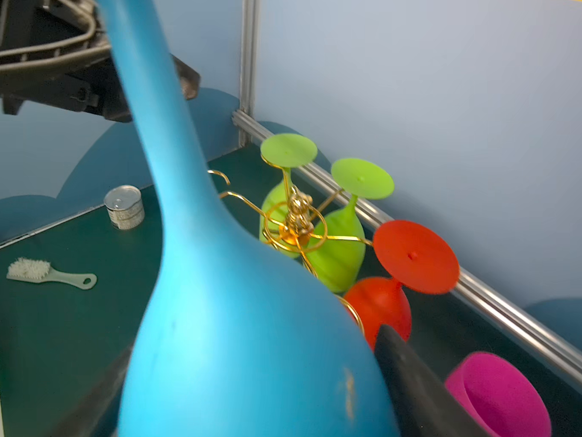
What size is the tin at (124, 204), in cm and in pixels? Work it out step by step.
Physical span ≈ 9.5 cm
Opposite edges: (118, 187), (133, 228)
Span in the image = √((133 − 118)² + (228 − 187)²) = 44 px
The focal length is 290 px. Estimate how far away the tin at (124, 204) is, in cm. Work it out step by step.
Distance from the camera = focal length × physical span ÷ span in the image = 290 × 9.5 ÷ 44 = 62.6 cm
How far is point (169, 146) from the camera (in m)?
0.064
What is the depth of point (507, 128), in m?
0.440
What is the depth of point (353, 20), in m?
0.569
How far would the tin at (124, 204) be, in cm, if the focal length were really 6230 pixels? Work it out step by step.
Distance from the camera = focal length × physical span ÷ span in the image = 6230 × 9.5 ÷ 44 = 1345.1 cm
